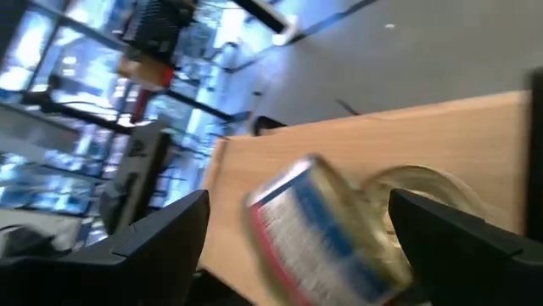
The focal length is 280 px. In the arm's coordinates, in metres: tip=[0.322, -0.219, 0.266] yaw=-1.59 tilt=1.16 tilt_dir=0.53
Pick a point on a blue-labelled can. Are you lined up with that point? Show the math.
Blue-labelled can: at (327, 229)
Going straight down, the gripper lands at: (436, 244)
Offset right in the picture ≈ -0.021 m
Offset up in the picture ≈ 0.000 m
Picture right, in the arm's axes = (cos(yaw), sin(yaw)) = (cos(-1.59), sin(-1.59)) = (-0.019, -1.000)
Picture up, in the arm's axes = (-sin(yaw), cos(yaw)) = (1.000, -0.019)
Move = offset right × picture right + offset up × picture up = -0.021 × (-0.019, -1.000) + 0.000 × (1.000, -0.019) = (0.000, 0.021) m
New position = tip + move = (0.322, -0.219) + (0.000, 0.021) = (0.322, -0.198) m
Distance to move = √(0.000² + 0.021²) = 0.021 m
Lined up (within 0.02 m)? 0.021 ≥ 0.02, so no
